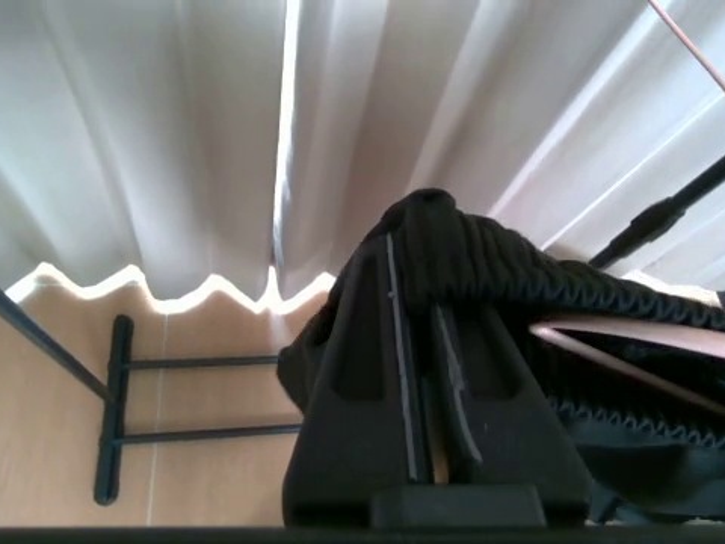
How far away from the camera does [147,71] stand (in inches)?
25.17

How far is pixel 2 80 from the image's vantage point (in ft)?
2.067

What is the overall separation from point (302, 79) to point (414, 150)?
0.749ft

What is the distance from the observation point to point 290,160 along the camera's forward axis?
81.3 cm

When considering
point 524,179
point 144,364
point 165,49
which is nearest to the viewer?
point 165,49

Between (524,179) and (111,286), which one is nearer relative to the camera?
(524,179)

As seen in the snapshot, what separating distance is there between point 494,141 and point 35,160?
726 mm

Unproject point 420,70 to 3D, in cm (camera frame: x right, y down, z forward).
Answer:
(8.0, -27.6, 67.2)

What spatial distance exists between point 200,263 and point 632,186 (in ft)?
2.970

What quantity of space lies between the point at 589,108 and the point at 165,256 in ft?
2.775

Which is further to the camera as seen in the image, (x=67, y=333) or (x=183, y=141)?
(x=67, y=333)

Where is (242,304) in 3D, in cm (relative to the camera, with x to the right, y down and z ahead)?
(-30.4, 8.3, 125.9)

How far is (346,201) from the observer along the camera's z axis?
3.026 ft

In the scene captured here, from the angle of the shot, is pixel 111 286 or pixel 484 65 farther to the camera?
pixel 111 286

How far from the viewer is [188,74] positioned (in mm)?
649

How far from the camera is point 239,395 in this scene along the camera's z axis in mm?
1159

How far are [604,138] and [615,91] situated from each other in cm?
11.1

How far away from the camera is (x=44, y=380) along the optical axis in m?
1.095

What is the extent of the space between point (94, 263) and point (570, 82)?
97.6cm

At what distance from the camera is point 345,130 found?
76.3 cm

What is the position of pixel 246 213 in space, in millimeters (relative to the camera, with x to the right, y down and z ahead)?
(-216, -109, 931)

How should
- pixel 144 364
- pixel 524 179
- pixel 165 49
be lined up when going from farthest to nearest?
pixel 144 364 > pixel 524 179 > pixel 165 49

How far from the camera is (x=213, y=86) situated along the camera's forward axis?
669 millimetres
